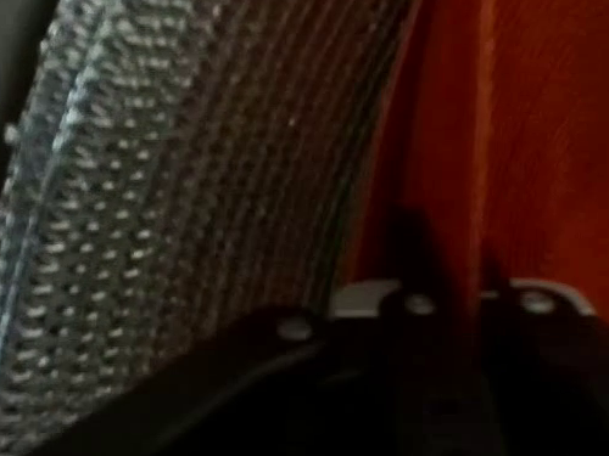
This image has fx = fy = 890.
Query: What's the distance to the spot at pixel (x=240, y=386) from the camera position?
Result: about 4.3 in
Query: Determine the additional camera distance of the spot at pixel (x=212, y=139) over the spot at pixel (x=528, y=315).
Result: about 1.2 in
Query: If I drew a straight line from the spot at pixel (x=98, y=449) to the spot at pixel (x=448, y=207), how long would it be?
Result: about 3.0 in
